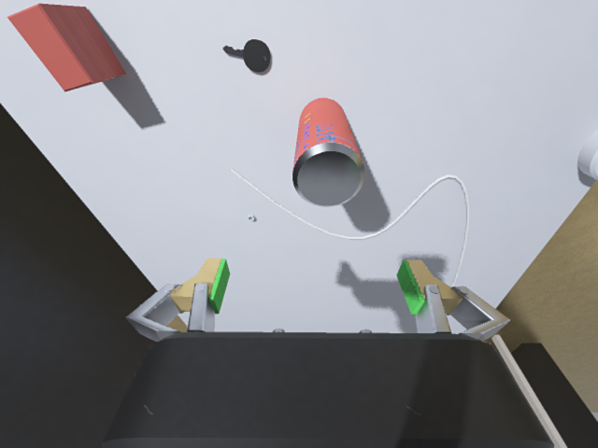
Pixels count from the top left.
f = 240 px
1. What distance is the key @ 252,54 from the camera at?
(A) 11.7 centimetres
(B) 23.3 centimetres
(B)
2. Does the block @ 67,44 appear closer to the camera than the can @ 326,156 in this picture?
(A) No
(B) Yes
(A)
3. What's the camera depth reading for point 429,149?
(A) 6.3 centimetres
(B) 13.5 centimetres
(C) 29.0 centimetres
(C)
